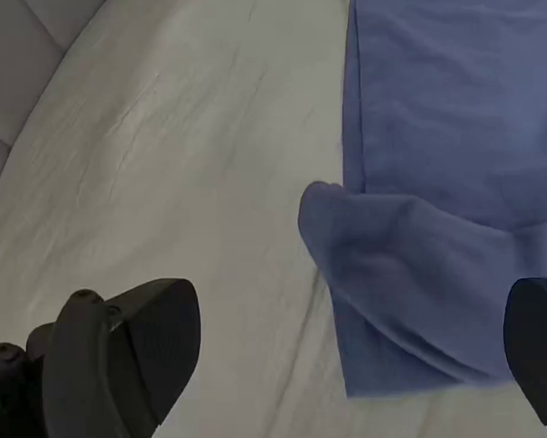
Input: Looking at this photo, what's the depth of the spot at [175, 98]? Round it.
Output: About 0.28 m.
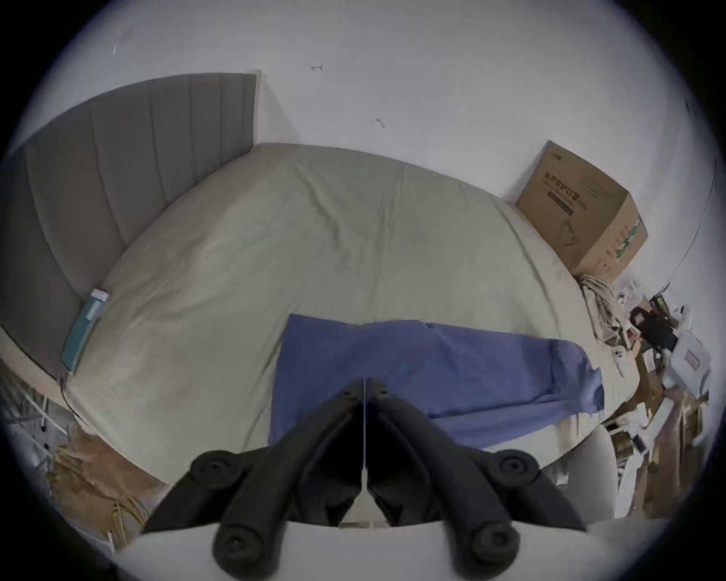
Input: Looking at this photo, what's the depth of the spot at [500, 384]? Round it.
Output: About 0.26 m.
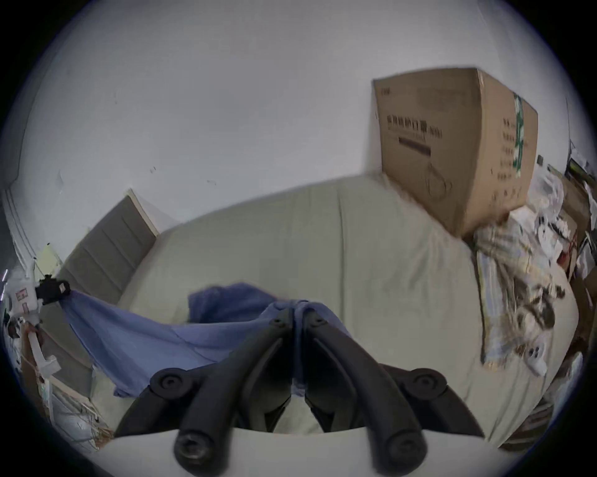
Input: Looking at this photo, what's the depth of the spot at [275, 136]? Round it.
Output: About 0.75 m.
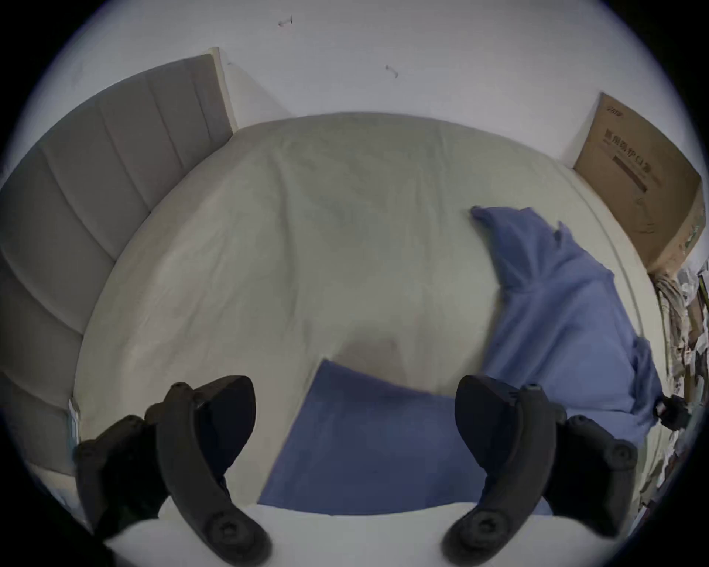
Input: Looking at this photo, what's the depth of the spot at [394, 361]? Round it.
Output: About 0.15 m.
